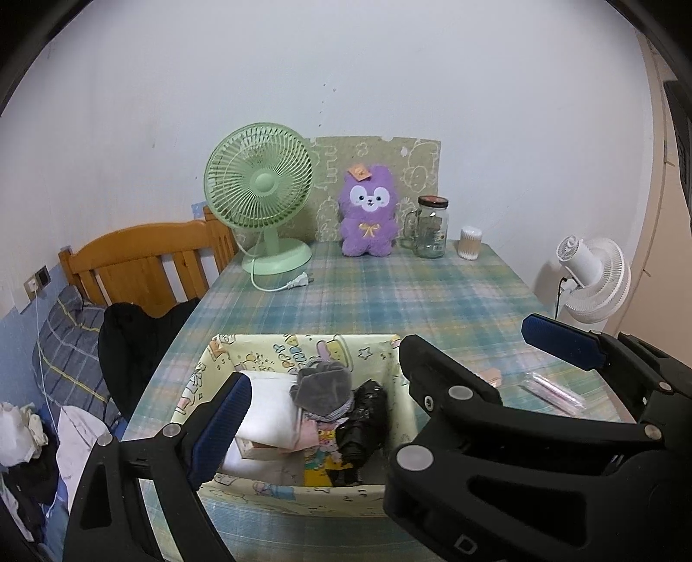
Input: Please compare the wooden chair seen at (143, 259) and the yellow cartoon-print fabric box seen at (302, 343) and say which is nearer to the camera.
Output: The yellow cartoon-print fabric box
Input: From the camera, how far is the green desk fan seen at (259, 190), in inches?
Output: ~16.8 inches
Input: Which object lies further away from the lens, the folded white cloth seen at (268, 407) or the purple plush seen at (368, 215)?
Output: The purple plush
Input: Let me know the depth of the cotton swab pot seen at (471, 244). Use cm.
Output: ~59.3 centimetres
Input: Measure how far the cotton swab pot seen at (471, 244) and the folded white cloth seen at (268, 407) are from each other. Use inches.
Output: ~22.8 inches
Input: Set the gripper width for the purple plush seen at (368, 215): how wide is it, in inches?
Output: ~5.1 inches
